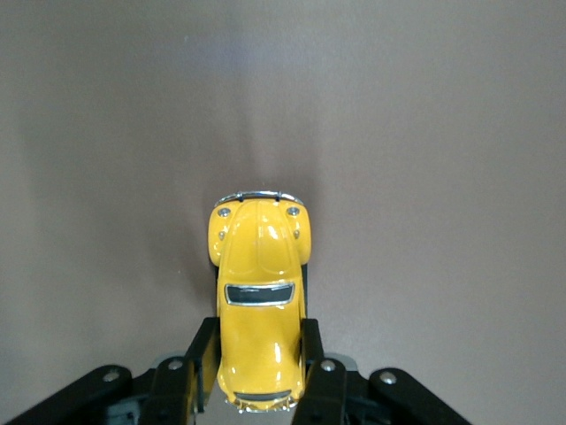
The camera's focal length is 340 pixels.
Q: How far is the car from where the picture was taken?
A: about 14.4 centimetres
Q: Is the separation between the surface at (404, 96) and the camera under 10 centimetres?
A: no
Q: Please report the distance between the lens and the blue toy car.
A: not in the image
